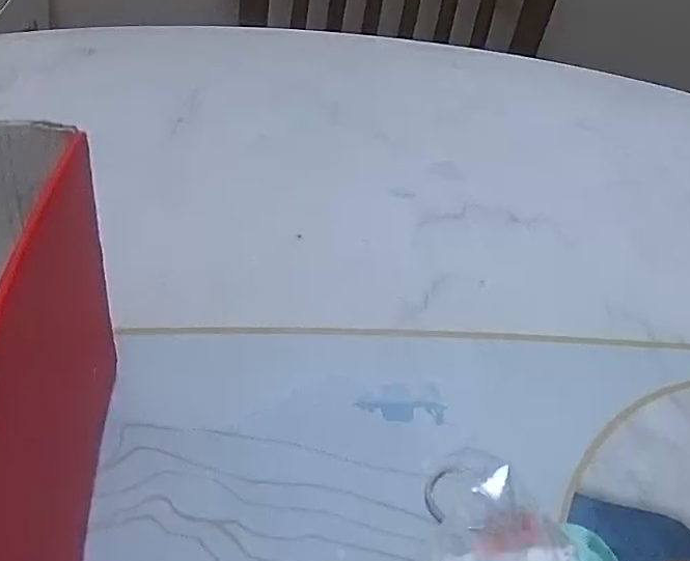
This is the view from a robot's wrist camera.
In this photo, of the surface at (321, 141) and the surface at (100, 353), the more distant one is the surface at (321, 141).
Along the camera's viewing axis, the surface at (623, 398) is 30.9 centimetres out.
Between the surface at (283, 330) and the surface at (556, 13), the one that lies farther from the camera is the surface at (556, 13).
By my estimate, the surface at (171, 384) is 29.1 centimetres from the camera.
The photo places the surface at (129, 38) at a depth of 51.2 centimetres.
